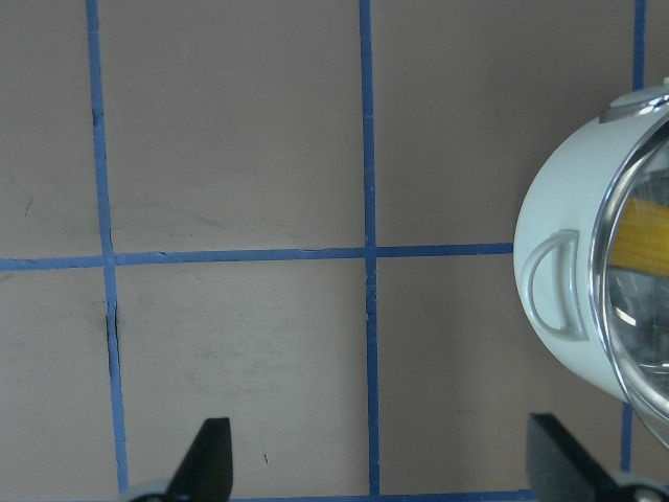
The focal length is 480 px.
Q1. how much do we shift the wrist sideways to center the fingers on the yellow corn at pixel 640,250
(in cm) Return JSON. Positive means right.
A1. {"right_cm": 20.8}

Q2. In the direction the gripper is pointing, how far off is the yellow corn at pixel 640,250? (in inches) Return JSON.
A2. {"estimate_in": 7.7}

